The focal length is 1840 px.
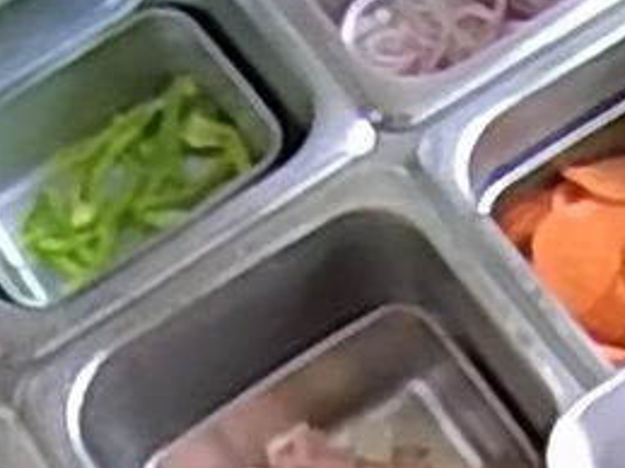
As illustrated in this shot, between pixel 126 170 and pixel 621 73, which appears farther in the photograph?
pixel 126 170

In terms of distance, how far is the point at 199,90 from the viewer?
0.86 m

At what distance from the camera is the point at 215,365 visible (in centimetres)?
73.8

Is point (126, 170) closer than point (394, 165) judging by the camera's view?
No

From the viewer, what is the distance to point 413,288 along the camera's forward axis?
0.75 metres

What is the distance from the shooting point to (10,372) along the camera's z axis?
716mm

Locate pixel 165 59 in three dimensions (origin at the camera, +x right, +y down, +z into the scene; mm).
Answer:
(-67, -80, 845)

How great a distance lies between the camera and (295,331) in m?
0.75

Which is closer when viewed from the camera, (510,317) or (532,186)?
(510,317)

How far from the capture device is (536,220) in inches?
30.09

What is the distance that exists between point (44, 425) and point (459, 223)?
0.17 m

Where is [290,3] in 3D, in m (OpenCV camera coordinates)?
(-0.009, -0.100, 0.794)

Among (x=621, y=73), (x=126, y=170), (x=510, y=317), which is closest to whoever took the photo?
(x=510, y=317)

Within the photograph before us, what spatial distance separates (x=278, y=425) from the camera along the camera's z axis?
2.515 feet

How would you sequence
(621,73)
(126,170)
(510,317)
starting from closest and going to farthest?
(510,317) < (621,73) < (126,170)

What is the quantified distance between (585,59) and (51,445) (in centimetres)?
26.6

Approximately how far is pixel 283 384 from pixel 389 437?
51 millimetres

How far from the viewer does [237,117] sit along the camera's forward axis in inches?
33.56

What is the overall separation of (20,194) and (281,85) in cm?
13.9

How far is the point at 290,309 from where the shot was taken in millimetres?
746

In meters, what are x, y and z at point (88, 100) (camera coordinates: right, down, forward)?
(-0.103, -0.062, 0.858)

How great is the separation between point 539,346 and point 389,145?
110 mm

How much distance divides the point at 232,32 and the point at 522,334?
0.700 ft
